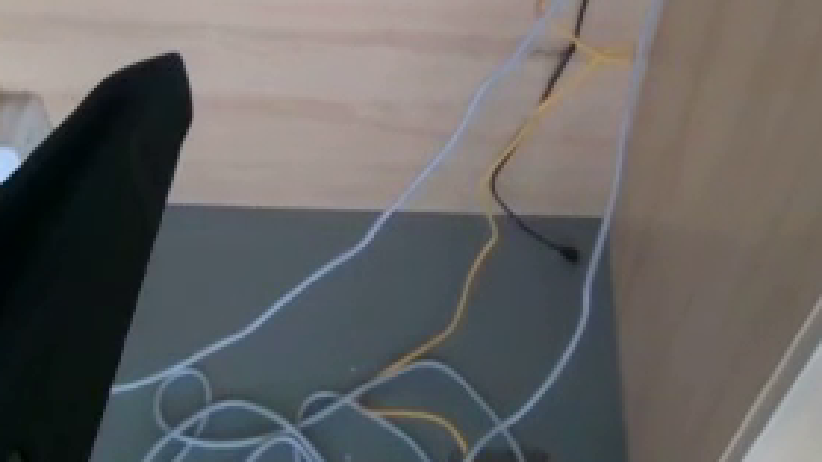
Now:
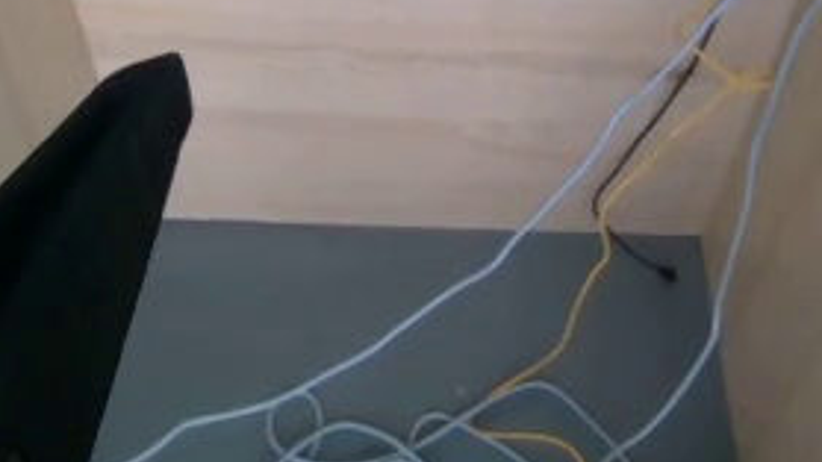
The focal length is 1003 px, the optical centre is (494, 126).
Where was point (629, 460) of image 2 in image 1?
[513, 438]
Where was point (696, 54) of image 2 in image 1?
[567, 32]
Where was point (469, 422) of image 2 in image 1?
[358, 400]
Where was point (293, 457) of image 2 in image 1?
[177, 435]
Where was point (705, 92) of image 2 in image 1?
[575, 70]
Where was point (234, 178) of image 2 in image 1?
hidden
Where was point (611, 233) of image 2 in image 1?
[514, 215]
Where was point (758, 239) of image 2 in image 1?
[641, 218]
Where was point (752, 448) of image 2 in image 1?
[635, 427]
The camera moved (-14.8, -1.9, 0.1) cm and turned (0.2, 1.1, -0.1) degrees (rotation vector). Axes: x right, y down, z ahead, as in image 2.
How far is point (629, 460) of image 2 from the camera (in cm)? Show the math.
Match in image 1: (513, 438)
Lens distortion: small
With the camera's turn undone = (513, 438) rotated by (-0.2, -1.1, 0.1) degrees = (493, 442)
Disparity in x = 493 - 629 = -136 px
Pixels from centre = 493 - 494 = -1 px
Depth = (focal length × move right - pixels from centre × move ahead) / disparity = (1003 × (-14.8) - (-1) × 0.1) / (-136) = (-14844.4 - (-0.1)) / (-136) = -14844.3 / (-136) = 109.1 cm
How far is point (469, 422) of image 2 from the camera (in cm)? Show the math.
Match in image 1: (358, 400)
Lens distortion: small
With the camera's turn undone = (358, 400) rotated by (-0.2, -1.1, 0.1) degrees = (338, 404)
Disparity in x = 338 - 469 = -131 px
Pixels from centre = 338 - 494 = -156 px
Depth = (focal length × move right - pixels from centre × move ahead) / disparity = (1003 × (-14.8) - (-156) × 0.1) / (-131) = (-14844.4 - (-15.6)) / (-131) = -14828.8 / (-131) = 113.2 cm
